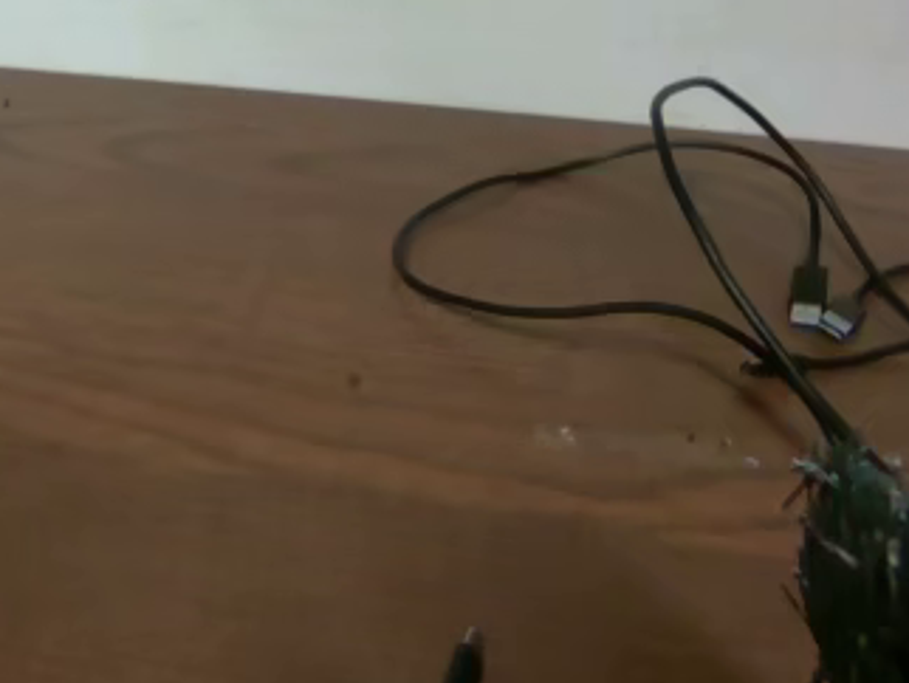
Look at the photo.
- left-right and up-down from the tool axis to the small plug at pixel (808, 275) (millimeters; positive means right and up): (233, -135)
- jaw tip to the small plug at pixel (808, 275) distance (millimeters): 424
